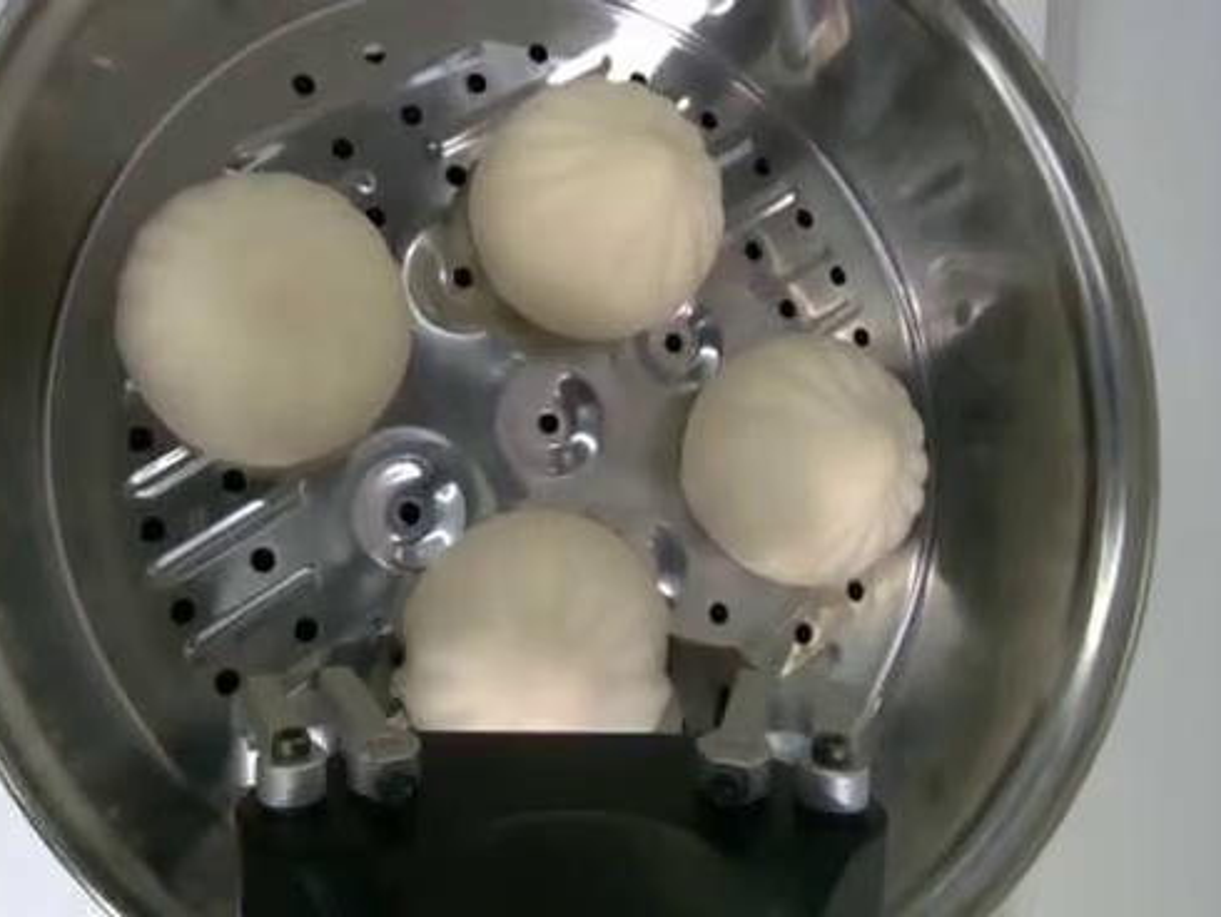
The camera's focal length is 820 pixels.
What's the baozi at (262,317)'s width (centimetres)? 7.0 cm.
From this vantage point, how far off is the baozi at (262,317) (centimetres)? 18.7 cm.
